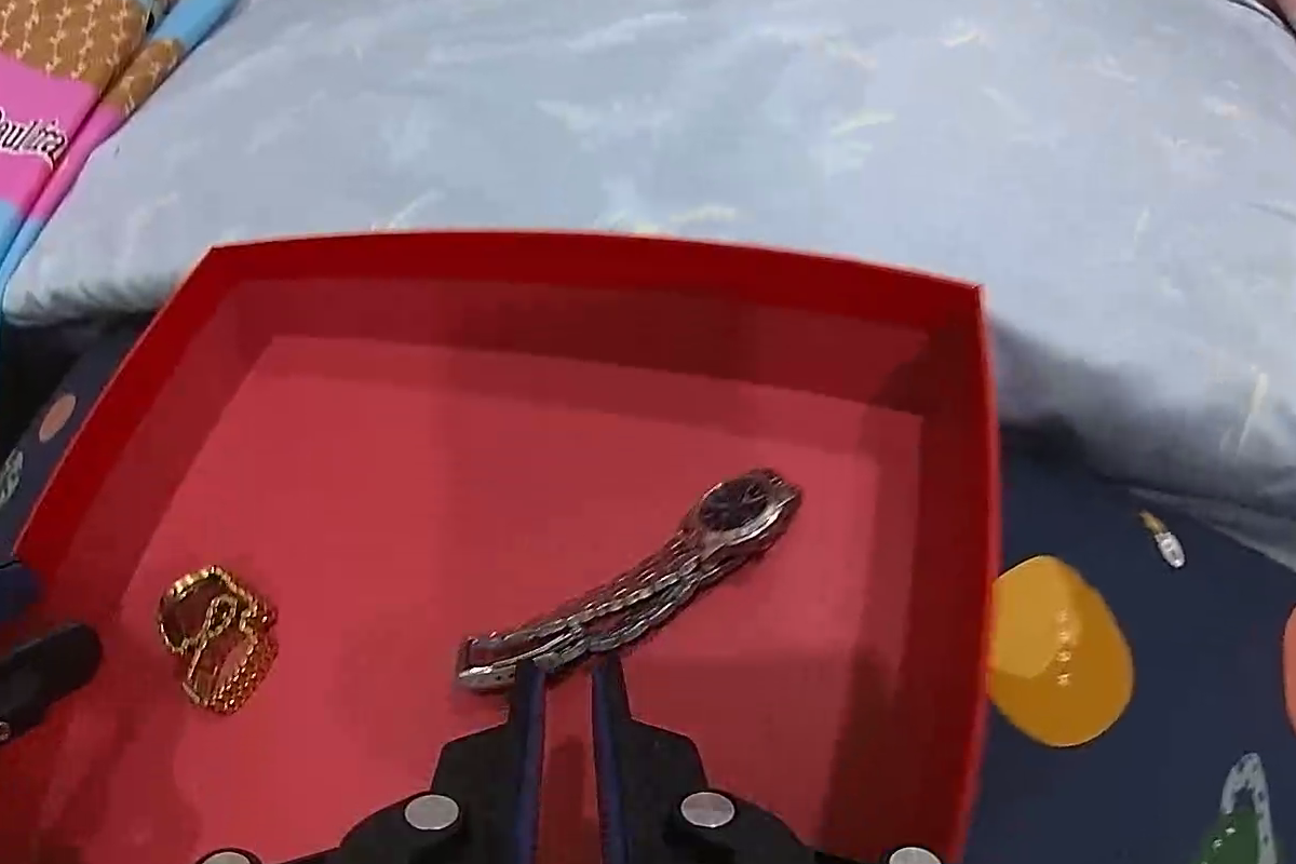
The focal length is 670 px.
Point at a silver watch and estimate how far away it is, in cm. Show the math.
Pixel: (742, 515)
Endpoints: (472, 688), (797, 487)
Size in pixels = √((797 − 472)² + (688 − 487)²) = 382 px
Actual size ≈ 9.0 cm
Depth = focal length × actual size / size in pixels = 670 × 9.0 / 382 = 15.8 cm
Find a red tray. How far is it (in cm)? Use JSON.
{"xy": [418, 437], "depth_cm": 19.7}
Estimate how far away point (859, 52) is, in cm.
20.8
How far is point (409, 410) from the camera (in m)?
0.202
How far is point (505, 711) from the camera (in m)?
0.153
